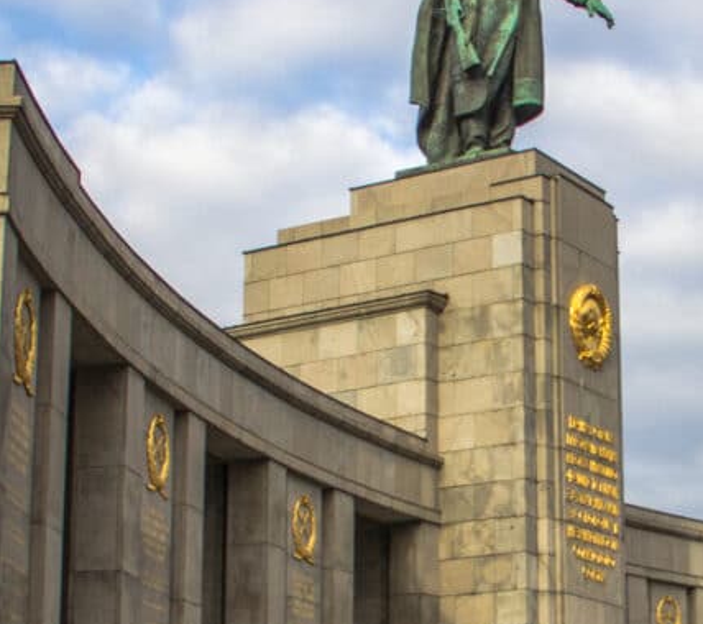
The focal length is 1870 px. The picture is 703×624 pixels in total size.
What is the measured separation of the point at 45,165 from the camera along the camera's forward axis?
76.3 feet

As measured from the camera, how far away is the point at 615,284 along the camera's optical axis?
124 ft

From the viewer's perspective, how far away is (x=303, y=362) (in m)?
37.4

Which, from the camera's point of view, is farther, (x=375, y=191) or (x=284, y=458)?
(x=375, y=191)

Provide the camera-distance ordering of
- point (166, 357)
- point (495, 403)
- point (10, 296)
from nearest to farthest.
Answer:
1. point (10, 296)
2. point (166, 357)
3. point (495, 403)

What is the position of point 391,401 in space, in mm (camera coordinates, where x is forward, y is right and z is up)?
(35916, 774, -1721)

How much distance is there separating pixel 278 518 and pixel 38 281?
8252mm

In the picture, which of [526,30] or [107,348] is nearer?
[107,348]

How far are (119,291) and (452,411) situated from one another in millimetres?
11117

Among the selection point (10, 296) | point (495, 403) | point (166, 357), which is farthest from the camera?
point (495, 403)

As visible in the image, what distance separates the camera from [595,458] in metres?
35.9

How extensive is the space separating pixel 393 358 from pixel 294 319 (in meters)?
2.52

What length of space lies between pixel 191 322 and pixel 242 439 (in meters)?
2.40

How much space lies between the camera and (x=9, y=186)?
21696mm

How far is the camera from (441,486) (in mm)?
35107

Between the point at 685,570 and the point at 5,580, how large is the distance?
22660 millimetres

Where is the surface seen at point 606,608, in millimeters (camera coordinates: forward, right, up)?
(35404, 4879, -5649)

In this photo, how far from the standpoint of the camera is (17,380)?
22.4 m

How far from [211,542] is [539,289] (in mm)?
8765

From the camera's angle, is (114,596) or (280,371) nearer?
(114,596)

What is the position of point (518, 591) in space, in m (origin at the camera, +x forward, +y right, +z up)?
(33.91, 3.05, -5.11)

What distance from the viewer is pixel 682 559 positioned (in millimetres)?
41305

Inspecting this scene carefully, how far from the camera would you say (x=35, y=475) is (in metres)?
23.2
